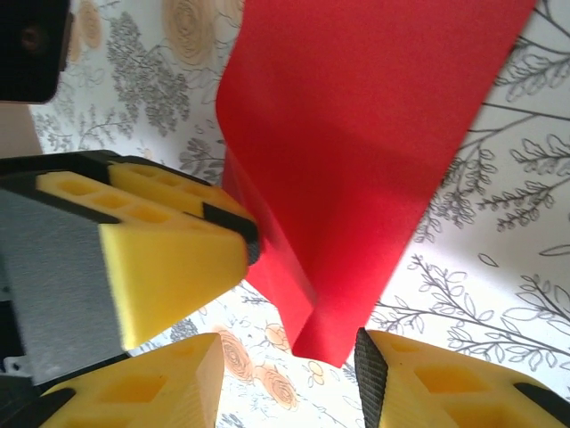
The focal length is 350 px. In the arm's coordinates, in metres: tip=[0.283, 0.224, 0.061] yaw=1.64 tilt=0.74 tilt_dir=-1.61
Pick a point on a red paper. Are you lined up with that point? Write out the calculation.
Red paper: pixel (349, 100)
Going straight down, the gripper lands at: (381, 273)
Gap right in the picture: about -0.016 m
Gap up in the picture: about 0.060 m
Picture right, in the arm's axes = (cos(yaw), sin(yaw)) = (cos(1.64), sin(1.64)) = (-0.069, 0.998)
Picture up, in the arm's axes = (-sin(yaw), cos(yaw)) = (-0.998, -0.069)
Move = gap right * picture right + gap up * picture up = -0.016 * (-0.069, 0.998) + 0.060 * (-0.998, -0.069) = (-0.059, -0.020) m
New position = tip + move = (0.283, 0.224) + (-0.059, -0.020) = (0.224, 0.204) m
Distance to move = sqrt((-0.059)^2 + (-0.020)^2) = 0.062 m
Lined up (within 0.02 m)? 0.062 >= 0.02, so no
